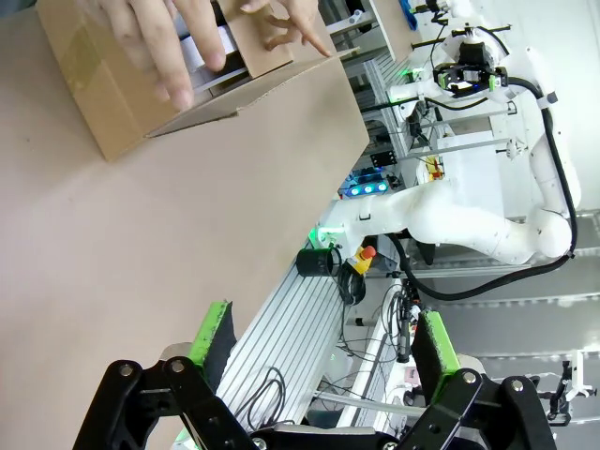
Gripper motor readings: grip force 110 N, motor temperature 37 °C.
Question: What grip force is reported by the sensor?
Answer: The grip force is 110 N.

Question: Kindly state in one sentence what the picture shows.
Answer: The picture shows a person's hands at a cardboard box on a brown surface, with white robotic arms and a black and green gripper also in view.

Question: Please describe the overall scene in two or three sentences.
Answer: The photograph shows a workspace with a plain brown surface, on which a person's hands are touching an open cardboard box. White robotic arms with black cables are visible on the right, alongside metal framing and assorted wiring. The black jaws of a gripper with green edges appear at the bottom of the view.

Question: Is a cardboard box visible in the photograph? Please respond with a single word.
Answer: Yes

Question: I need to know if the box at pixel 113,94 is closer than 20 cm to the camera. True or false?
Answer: false

